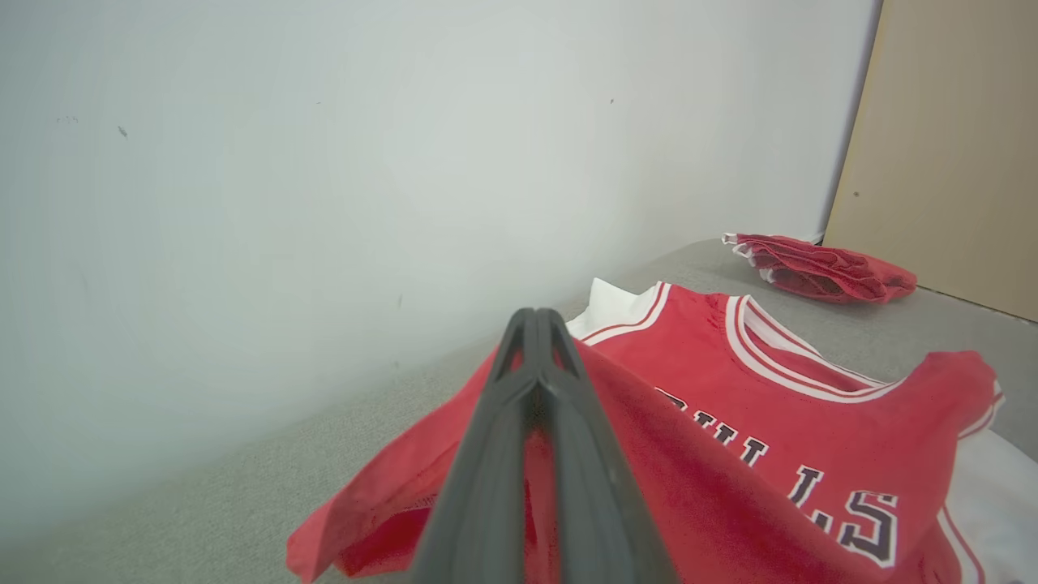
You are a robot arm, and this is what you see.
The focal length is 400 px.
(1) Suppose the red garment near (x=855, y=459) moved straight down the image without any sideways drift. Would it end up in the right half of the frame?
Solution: Yes.
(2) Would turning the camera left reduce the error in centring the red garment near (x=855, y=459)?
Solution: No.
